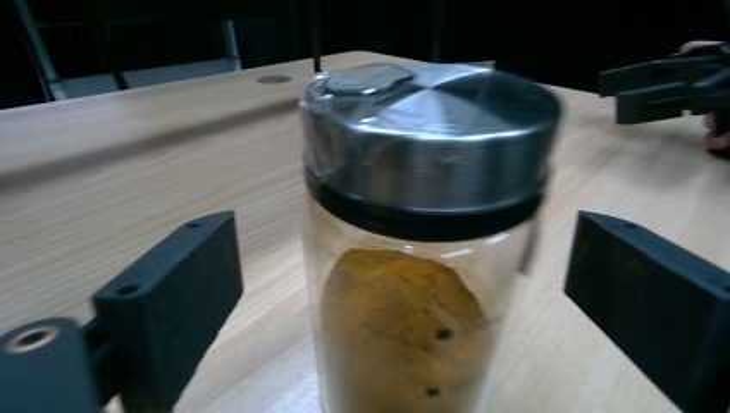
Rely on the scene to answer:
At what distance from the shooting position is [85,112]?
482mm

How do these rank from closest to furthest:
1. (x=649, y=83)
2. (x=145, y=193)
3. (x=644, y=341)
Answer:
(x=644, y=341)
(x=145, y=193)
(x=649, y=83)

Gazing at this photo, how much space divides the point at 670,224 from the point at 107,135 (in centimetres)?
54.0

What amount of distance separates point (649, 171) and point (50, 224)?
502 mm

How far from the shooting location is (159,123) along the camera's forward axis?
0.450 m

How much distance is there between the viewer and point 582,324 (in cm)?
19.3

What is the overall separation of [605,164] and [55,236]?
46.0cm

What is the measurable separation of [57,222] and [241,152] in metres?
0.160

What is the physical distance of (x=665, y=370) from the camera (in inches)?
2.81

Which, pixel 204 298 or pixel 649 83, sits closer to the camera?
pixel 204 298

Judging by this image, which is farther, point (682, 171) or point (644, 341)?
point (682, 171)

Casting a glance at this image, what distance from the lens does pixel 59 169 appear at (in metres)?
0.339

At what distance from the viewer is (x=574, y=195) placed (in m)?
0.304

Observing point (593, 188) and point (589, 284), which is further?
point (593, 188)

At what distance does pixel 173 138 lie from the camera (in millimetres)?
407

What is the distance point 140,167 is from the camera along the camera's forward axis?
345 millimetres

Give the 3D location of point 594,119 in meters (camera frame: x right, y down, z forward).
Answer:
(0.297, -0.113, 0.480)

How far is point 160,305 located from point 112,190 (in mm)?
301

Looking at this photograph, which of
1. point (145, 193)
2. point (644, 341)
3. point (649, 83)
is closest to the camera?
point (644, 341)

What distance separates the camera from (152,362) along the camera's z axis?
6.1 centimetres

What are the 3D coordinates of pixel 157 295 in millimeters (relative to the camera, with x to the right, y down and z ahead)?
(-34, 15, 61)

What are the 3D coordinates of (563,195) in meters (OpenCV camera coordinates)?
(0.162, -0.009, 0.303)

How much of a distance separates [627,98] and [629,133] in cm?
8.1
